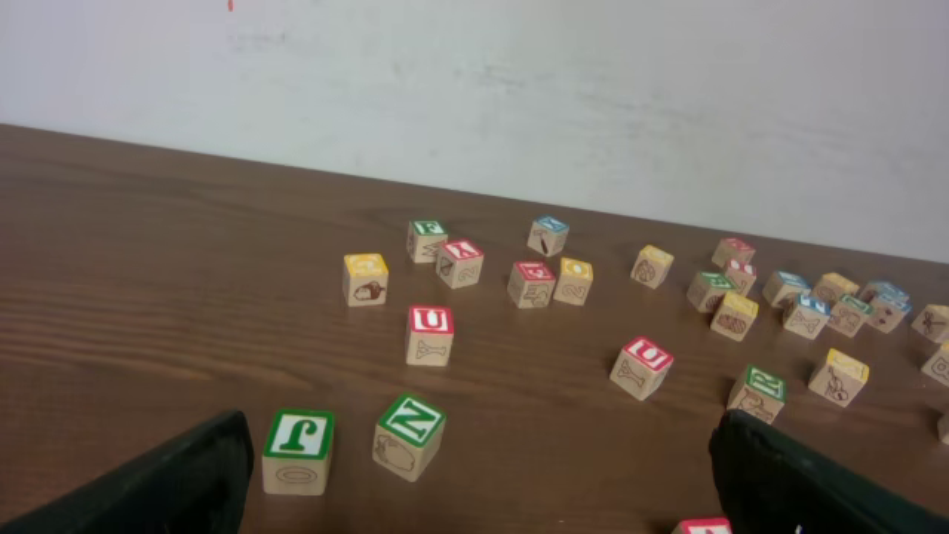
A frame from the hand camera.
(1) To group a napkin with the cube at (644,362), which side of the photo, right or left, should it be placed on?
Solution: Right
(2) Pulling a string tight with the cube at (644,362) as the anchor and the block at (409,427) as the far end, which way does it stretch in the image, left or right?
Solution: Left
